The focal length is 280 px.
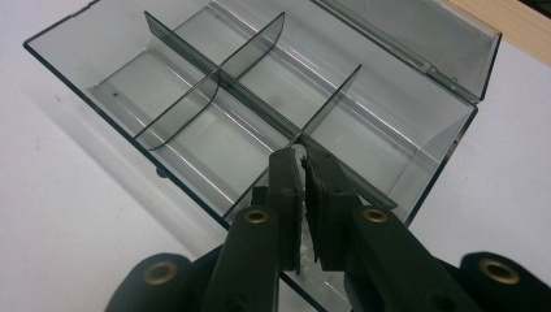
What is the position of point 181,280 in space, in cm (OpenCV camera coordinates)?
(-1.8, 2.4, 5.5)

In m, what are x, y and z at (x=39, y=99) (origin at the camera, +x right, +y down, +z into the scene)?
(-0.141, -0.034, 0.168)

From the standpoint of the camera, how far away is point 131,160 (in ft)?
0.521

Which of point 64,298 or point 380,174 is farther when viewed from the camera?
point 380,174

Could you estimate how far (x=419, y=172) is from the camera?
0.486 ft

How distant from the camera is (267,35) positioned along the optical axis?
17.7 cm

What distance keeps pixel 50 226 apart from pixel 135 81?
0.094 metres

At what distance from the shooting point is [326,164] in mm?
91

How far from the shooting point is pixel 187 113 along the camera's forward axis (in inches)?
6.37

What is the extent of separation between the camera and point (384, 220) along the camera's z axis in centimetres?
6.8

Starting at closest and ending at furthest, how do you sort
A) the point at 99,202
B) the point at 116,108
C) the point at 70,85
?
the point at 70,85
the point at 99,202
the point at 116,108

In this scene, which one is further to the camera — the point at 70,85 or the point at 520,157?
the point at 520,157

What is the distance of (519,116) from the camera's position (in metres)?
0.197

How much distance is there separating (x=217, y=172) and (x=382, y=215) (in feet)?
0.355

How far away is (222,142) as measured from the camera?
0.167 meters

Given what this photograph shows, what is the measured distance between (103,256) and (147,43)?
0.131 meters

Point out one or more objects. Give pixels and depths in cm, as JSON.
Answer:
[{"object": "cross divider", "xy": [324, 156], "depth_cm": 9.6}, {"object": "box", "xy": [215, 139], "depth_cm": 16.7}]

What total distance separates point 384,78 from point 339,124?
0.041 meters
